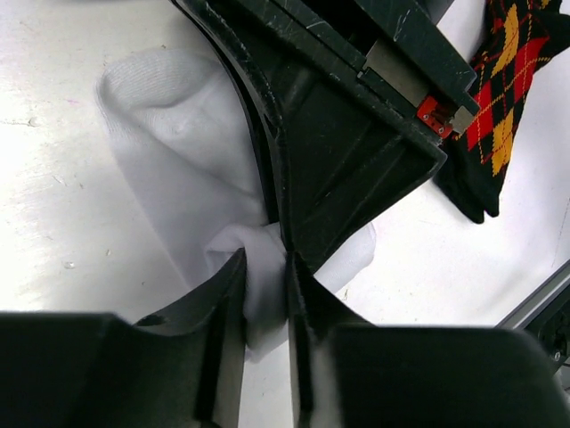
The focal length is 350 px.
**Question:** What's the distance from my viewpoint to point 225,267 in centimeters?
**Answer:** 12.1 centimetres.

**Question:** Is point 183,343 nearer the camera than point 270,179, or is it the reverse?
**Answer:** Point 183,343.

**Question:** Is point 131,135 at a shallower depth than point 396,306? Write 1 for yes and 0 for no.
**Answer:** 1

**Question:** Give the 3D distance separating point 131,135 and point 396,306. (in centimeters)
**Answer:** 19.4 centimetres.

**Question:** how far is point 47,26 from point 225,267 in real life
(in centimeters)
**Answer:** 10.8 centimetres.

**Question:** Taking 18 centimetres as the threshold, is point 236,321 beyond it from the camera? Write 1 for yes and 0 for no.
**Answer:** 0

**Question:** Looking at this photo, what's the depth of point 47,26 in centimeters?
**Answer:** 12.4 centimetres.

